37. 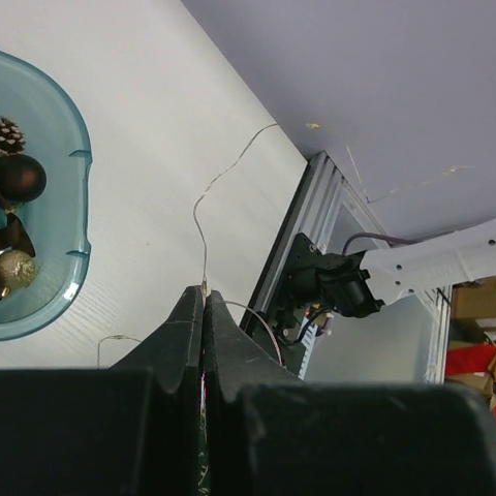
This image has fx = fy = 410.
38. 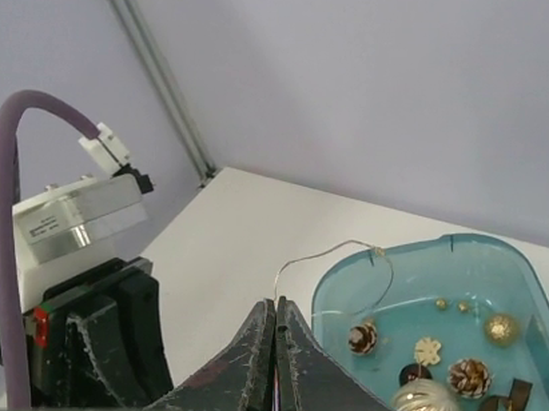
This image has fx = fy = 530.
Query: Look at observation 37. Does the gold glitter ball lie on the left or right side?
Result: Left.
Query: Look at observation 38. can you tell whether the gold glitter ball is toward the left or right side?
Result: Right.
